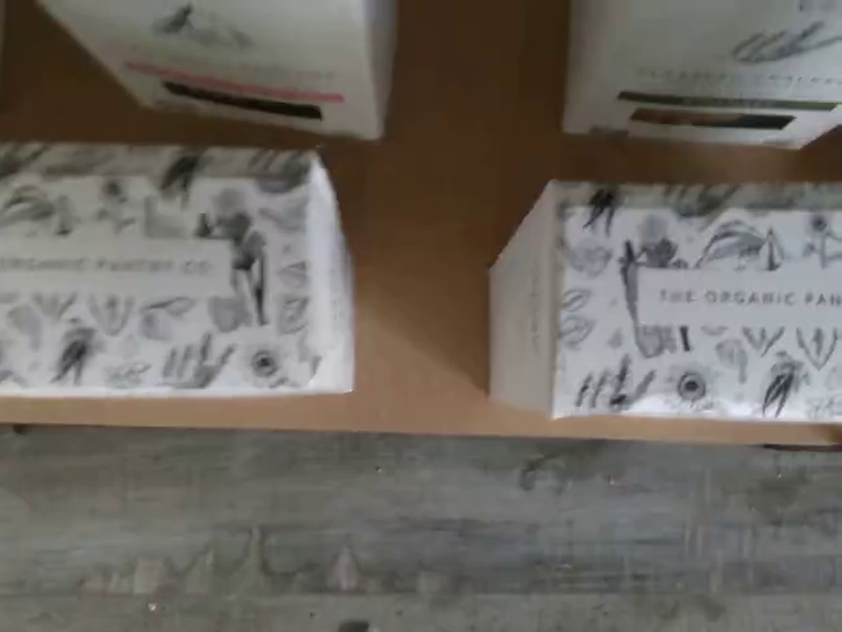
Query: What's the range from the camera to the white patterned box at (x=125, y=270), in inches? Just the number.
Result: 8.0
